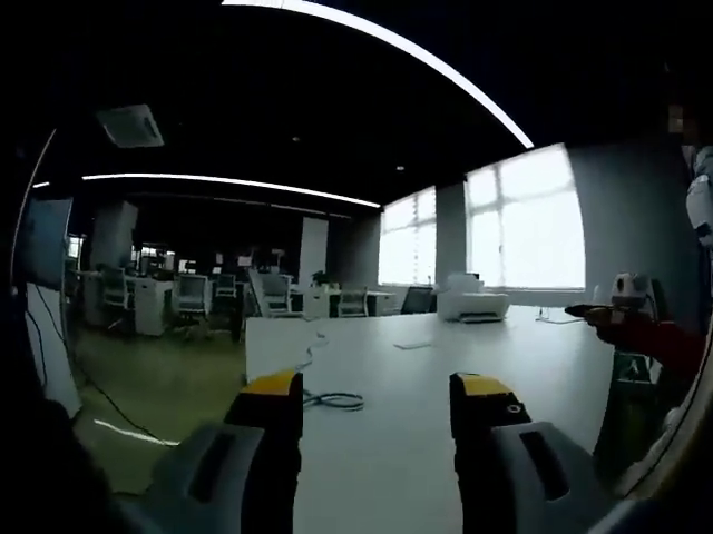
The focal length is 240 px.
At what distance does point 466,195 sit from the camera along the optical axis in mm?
3206

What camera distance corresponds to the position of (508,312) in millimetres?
1589

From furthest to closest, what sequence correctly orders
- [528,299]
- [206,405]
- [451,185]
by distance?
[451,185] > [528,299] > [206,405]

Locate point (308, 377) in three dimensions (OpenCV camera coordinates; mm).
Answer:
(-129, 221, 423)

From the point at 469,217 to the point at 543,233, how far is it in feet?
3.882

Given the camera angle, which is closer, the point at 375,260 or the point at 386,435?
the point at 386,435

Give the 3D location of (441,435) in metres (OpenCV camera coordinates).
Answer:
(0.090, 0.219, 0.239)

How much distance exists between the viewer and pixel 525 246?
7.888 ft

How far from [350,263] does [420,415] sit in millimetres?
5844

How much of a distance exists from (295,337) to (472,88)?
7.033 ft

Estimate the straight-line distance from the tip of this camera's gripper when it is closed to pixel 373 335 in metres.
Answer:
0.763

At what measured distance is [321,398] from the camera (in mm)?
331

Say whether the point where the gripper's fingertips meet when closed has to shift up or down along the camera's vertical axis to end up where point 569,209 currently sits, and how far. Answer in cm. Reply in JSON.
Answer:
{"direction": "up", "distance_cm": 70.1}

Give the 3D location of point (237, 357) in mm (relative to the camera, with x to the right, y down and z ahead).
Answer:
(-1527, 1018, 2205)

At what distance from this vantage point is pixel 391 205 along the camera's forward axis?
15.919ft

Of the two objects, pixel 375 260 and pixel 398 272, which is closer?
pixel 398 272

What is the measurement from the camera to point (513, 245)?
2.556 metres

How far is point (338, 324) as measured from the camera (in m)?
1.058

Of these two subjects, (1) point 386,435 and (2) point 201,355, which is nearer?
(1) point 386,435

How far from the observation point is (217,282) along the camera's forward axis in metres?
4.288

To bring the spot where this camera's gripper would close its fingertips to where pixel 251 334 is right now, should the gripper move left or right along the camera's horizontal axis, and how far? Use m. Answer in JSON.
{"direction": "left", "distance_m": 0.410}

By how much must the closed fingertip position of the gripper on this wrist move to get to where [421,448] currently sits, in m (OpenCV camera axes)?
(0.061, 0.164, 0.089)

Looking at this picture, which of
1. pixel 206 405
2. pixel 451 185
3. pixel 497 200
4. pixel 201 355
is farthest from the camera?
pixel 451 185

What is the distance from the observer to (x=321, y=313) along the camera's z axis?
3.195m

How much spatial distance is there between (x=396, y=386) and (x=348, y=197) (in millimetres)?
4313

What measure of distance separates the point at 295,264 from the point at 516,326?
5392 millimetres

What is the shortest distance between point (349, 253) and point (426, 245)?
268.5 cm
